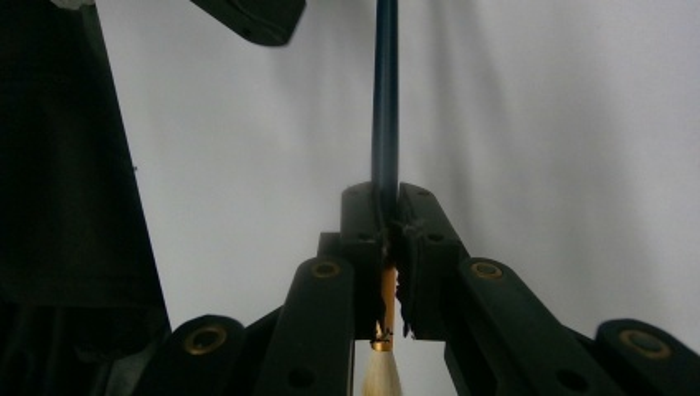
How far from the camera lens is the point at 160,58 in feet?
0.671

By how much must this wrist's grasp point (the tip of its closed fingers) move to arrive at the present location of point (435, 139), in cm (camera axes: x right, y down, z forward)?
(3.4, -3.5, 6.7)

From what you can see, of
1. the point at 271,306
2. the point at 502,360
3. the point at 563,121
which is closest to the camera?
the point at 502,360

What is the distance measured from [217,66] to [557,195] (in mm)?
189

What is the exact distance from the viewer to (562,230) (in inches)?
6.63

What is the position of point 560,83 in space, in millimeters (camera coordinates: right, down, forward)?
(101, -54, 170)

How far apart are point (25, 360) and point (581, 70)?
1.138 feet

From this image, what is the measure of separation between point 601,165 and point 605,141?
0.012 metres

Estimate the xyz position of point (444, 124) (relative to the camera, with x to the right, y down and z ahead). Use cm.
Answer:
(4.7, -3.6, 17.8)

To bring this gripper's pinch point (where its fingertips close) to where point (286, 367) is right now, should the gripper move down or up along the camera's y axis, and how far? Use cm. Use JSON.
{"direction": "down", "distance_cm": 1.7}

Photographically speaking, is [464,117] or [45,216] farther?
[45,216]

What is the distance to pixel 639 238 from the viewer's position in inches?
6.42

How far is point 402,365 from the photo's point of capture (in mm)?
180

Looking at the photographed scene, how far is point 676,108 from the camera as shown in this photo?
16.2 cm

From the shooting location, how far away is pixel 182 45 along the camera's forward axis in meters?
0.203

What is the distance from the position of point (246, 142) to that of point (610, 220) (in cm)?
18.4

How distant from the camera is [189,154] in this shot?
20.1 centimetres

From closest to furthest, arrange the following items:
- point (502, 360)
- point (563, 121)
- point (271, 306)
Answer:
1. point (502, 360)
2. point (563, 121)
3. point (271, 306)

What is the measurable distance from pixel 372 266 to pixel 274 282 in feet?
0.416

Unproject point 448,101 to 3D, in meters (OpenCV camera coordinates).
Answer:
(0.049, -0.048, 0.178)

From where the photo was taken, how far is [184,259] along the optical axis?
200mm

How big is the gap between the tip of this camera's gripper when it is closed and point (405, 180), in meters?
0.073

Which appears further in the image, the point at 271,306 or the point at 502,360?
the point at 271,306

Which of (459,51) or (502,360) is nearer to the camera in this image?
(502,360)

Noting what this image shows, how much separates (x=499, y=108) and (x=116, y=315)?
0.242 m

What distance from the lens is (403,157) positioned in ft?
0.595

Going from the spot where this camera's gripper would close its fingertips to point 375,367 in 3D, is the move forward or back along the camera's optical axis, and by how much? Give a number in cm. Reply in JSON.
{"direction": "back", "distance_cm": 2.7}
